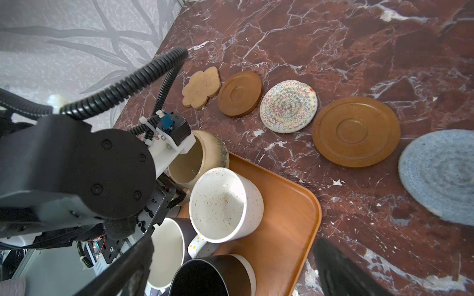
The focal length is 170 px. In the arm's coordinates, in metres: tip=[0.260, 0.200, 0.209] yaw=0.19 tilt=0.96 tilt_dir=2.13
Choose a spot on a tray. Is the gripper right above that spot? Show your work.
Tray: pixel (295, 217)
Going straight down, the gripper lands at: (288, 231)
Error right in the image ≈ 0.014 m
Error up in the image ≈ 0.018 m
Image right, in the arm's axes = (cos(yaw), sin(yaw)) = (cos(0.19), sin(0.19)) = (0.982, 0.189)
Image up, in the arm's axes = (-sin(yaw), cos(yaw)) = (-0.189, 0.982)
Move = error right × image right + error up × image up = 0.014 × (0.982, 0.189) + 0.018 × (-0.189, 0.982) = (0.010, 0.020) m
Goal = tip + move = (0.260, 0.200) + (0.010, 0.020) = (0.270, 0.220) m
Length of the move = √(0.010² + 0.020²) = 0.022 m
Lined up (within 0.02 m)? 0.022 ≥ 0.02, so no
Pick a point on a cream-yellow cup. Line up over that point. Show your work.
Cream-yellow cup: pixel (205, 151)
Going straight down, the gripper lands at: (288, 231)
Error right in the image ≈ -0.092 m
Error up in the image ≈ 0.107 m
Image right, in the arm's axes = (cos(yaw), sin(yaw)) = (cos(0.19), sin(0.19)) = (0.982, 0.189)
Image up, in the arm's axes = (-sin(yaw), cos(yaw)) = (-0.189, 0.982)
Move = error right × image right + error up × image up = -0.092 × (0.982, 0.189) + 0.107 × (-0.189, 0.982) = (-0.111, 0.088) m
Goal = tip + move = (0.260, 0.200) + (-0.111, 0.088) = (0.149, 0.288) m
Length of the move = √((-0.111)² + 0.088²) = 0.142 m
Lined up already (within 0.02 m)? 0.142 ≥ 0.02, so no
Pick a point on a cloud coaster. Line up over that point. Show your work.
Cloud coaster: pixel (201, 87)
Going straight down, the gripper lands at: (288, 231)
Error right in the image ≈ -0.179 m
Error up in the image ≈ 0.330 m
Image right, in the arm's axes = (cos(yaw), sin(yaw)) = (cos(0.19), sin(0.19)) = (0.982, 0.189)
Image up, in the arm's axes = (-sin(yaw), cos(yaw)) = (-0.189, 0.982)
Move = error right × image right + error up × image up = -0.179 × (0.982, 0.189) + 0.330 × (-0.189, 0.982) = (-0.238, 0.290) m
Goal = tip + move = (0.260, 0.200) + (-0.238, 0.290) = (0.022, 0.490) m
Length of the move = √((-0.238)² + 0.290²) = 0.375 m
Lined up already (within 0.02 m)? 0.375 ≥ 0.02, so no
